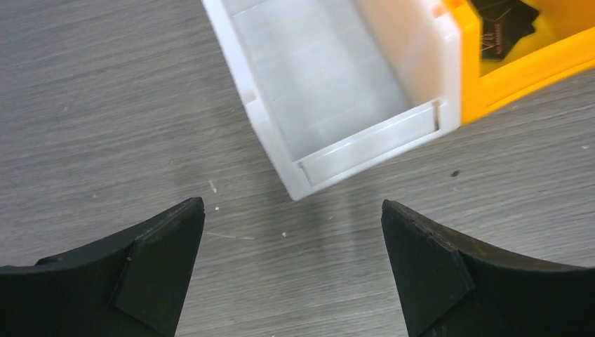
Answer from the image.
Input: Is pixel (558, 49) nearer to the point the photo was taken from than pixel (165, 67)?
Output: Yes.
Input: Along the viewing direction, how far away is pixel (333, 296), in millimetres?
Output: About 214 millimetres from the camera.
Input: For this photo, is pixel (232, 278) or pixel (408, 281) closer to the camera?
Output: Closer: pixel (408, 281)
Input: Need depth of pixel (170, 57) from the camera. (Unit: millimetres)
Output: That's 262 millimetres.
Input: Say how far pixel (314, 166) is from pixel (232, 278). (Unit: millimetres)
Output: I get 107 millimetres.
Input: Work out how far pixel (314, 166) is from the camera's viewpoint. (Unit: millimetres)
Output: I'd estimate 188 millimetres.
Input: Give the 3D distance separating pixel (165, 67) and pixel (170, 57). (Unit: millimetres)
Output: It comes to 10 millimetres.
